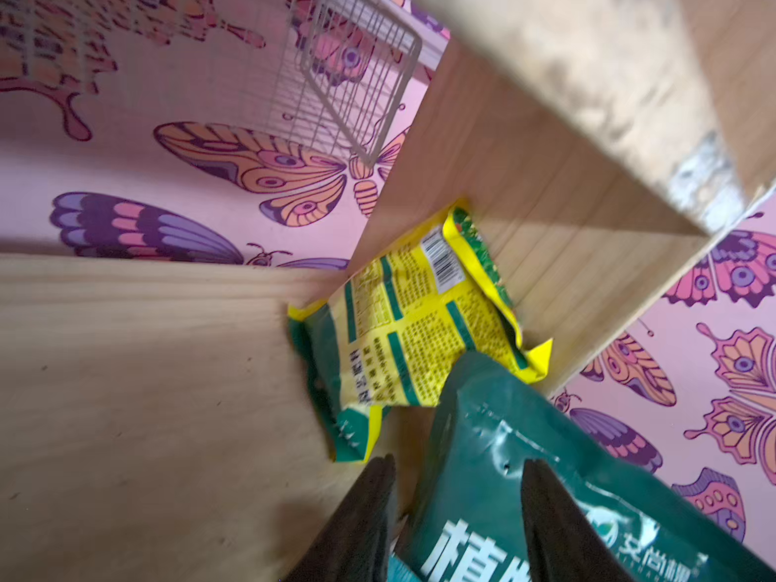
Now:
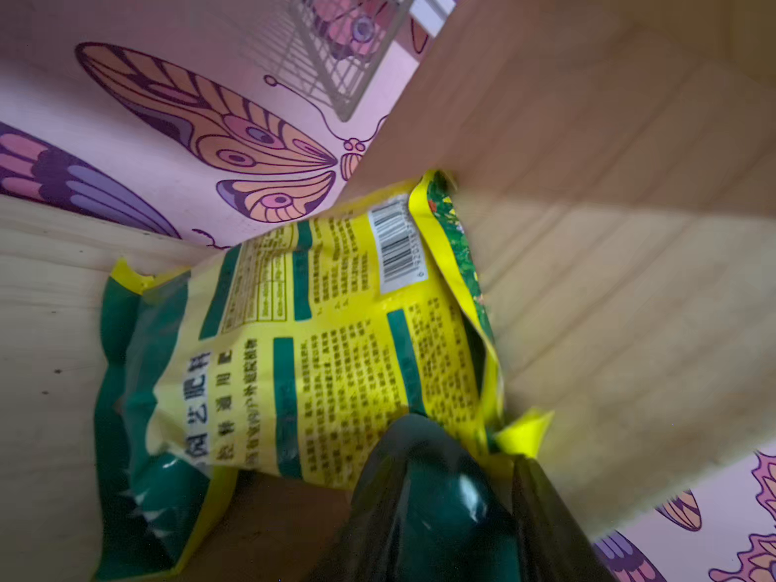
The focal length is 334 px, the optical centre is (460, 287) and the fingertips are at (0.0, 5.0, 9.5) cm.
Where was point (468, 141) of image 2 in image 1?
[457, 177]
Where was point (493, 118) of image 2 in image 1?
[469, 160]
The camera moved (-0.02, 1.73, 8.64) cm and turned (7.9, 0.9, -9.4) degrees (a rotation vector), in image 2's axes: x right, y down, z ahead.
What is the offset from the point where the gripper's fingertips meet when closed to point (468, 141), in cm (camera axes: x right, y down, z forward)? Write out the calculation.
Same point in image 1: (457, 177)
Lens distortion: small
Without the rotation = (457, 177) rotated by (-7.9, -0.9, 9.4) degrees = (466, 226)
Disparity in y = 226 − 141 = 85 px
Pixels from centre = 226 − 287 = -61 px
Depth = (focal length × move down − pixels from centre × move ahead) / disparity = (334 × 1.73 − (-61) × 8.64) / 85 = (577.82 − (-527.04)) / 85 = 1104.86 / 85 = 13.0 cm
Right of the camera ≈ 0.3 cm
Down from the camera ≈ -5.3 cm
Offset = (right, down, depth) − fingertips = (0.3, -5.3, 13.0) − (0.0, 5.0, 9.5) = (0.3, -10.3, 3.5) cm
Between the fingers? no
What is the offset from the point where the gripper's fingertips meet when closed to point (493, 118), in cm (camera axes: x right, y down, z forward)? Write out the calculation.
Same point in image 1: (469, 160)
Lens distortion: small
Without the rotation = (469, 160) rotated by (-7.9, -0.9, 9.4) degrees = (480, 213)
Disparity in y = 213 − 118 = 95 px
Pixels from centre = 213 − 287 = -74 px
Depth = (focal length × move down − pixels from centre × move ahead) / disparity = (334 × 1.73 − (-74) × 8.64) / 95 = (577.82 − (-639.36)) / 95 = 1217.18 / 95 = 12.8 cm
Right of the camera ≈ 1.3 cm
Down from the camera ≈ -6.1 cm
Offset = (right, down, depth) − fingertips = (1.3, -6.1, 12.8) − (0.0, 5.0, 9.5) = (1.3, -11.1, 3.3) cm
Between the fingers? no
